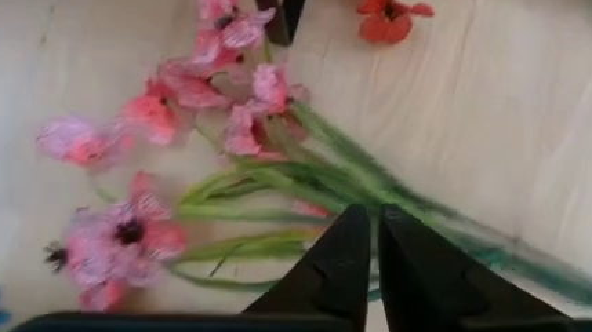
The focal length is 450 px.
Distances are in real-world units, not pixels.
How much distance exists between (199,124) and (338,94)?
7.1 centimetres

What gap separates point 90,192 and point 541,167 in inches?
8.76

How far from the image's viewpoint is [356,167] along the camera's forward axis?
21.6 centimetres

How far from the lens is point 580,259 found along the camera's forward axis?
212 millimetres

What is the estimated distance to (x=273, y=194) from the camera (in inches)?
8.58

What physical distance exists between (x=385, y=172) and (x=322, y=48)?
7.0 centimetres

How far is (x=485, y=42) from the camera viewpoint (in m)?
0.221

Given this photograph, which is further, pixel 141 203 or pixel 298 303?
pixel 141 203

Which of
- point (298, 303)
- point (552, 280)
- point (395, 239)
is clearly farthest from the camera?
point (552, 280)

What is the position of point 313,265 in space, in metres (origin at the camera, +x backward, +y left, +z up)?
(-0.073, -0.003, -0.016)

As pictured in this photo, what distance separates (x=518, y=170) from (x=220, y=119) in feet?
0.491

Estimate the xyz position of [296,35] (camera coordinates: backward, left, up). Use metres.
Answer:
(-0.224, 0.000, 0.066)

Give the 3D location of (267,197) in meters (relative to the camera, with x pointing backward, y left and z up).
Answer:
(-0.218, 0.014, -0.015)

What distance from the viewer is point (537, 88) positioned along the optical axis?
0.218 m

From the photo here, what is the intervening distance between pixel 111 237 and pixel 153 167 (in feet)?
0.124

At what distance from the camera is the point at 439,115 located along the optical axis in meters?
0.219

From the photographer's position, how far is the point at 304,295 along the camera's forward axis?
0.063 metres

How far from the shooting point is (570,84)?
0.715 feet

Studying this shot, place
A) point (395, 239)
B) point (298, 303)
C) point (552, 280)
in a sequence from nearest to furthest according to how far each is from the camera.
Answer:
point (298, 303), point (395, 239), point (552, 280)

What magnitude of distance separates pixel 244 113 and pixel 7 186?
124 millimetres

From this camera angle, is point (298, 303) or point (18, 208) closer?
point (298, 303)

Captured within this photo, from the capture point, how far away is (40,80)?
228 mm

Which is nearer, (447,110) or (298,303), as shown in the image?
(298,303)
